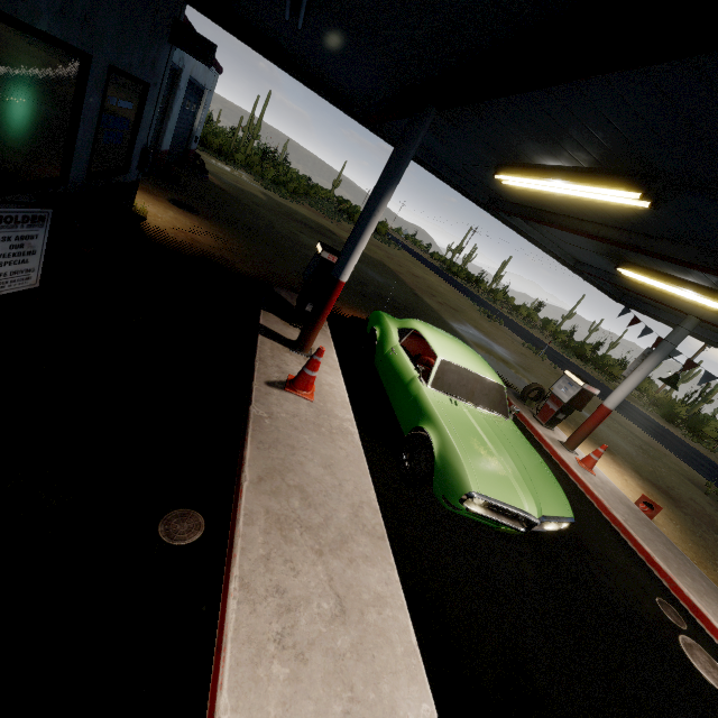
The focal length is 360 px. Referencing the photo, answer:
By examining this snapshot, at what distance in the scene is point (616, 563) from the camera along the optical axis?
579 centimetres

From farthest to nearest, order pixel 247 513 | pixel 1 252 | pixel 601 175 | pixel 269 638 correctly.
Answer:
pixel 601 175
pixel 1 252
pixel 247 513
pixel 269 638

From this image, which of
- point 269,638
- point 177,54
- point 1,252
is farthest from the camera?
point 177,54

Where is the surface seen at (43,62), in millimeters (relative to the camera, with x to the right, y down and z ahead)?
(-3208, -3014, 3646)

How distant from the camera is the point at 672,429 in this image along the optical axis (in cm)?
2519

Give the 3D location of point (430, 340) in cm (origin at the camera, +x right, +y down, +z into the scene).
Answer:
(116, -30, 585)

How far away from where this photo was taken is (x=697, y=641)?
5.10 m

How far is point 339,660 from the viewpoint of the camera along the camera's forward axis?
2.40 metres

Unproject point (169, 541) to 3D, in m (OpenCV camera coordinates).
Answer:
(-1.41, 1.36, 2.68)

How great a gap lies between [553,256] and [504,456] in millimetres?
7969

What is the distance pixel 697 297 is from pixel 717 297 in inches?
11.4

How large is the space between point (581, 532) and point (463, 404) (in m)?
3.25

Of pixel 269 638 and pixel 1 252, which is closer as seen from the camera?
pixel 269 638

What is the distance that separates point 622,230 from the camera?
560 centimetres

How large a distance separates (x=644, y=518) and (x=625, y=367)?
2695 inches

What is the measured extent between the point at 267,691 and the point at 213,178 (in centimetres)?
2097

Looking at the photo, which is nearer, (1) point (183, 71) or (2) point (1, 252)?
(2) point (1, 252)

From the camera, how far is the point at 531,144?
14.9 feet

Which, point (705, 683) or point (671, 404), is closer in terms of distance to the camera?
point (705, 683)

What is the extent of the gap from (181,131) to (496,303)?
40902 millimetres

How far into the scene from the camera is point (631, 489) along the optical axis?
9.24 metres

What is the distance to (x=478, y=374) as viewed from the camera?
18.7 ft

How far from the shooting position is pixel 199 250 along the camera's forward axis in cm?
817
